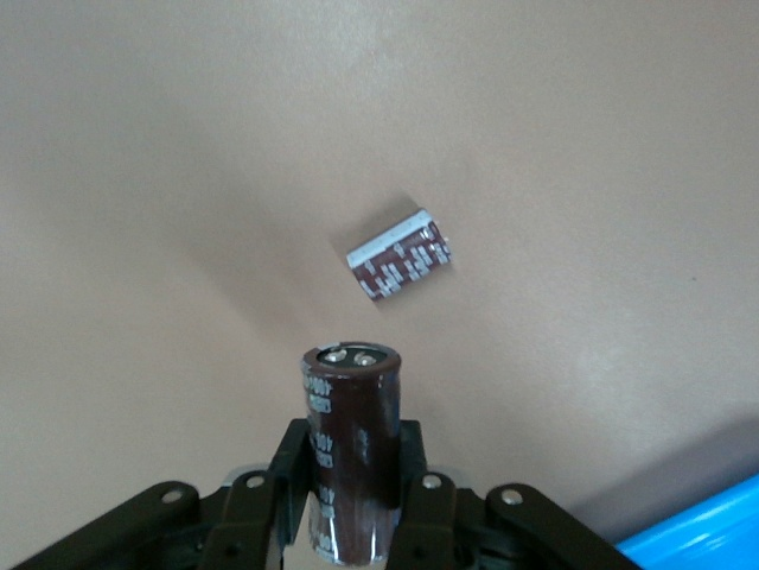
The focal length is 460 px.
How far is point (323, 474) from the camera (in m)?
0.134
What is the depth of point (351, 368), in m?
0.129
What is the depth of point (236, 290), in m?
0.255
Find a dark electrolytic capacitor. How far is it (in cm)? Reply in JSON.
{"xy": [351, 385], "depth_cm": 12.5}
